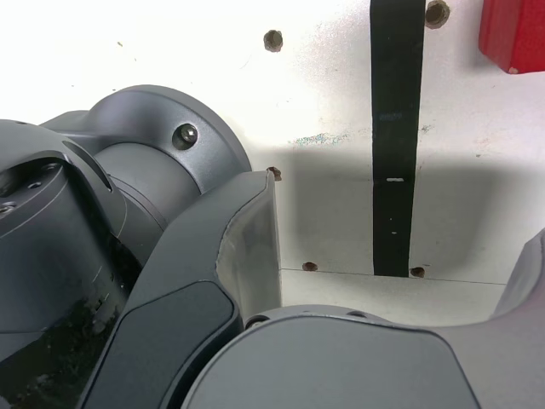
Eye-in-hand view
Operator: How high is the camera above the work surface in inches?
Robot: 6.0 inches
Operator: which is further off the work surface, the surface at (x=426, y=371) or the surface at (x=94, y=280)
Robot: The surface at (x=426, y=371)
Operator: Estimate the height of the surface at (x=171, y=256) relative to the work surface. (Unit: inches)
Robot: 4.0 inches
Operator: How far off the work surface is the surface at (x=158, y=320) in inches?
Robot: 4.7 inches
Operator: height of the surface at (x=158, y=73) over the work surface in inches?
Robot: 0.0 inches
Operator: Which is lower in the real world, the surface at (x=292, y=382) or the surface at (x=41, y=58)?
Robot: The surface at (x=41, y=58)
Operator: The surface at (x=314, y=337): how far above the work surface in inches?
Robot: 4.7 inches
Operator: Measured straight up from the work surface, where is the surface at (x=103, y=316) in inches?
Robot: 4.0 inches
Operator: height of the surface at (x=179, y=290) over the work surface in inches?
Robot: 4.4 inches
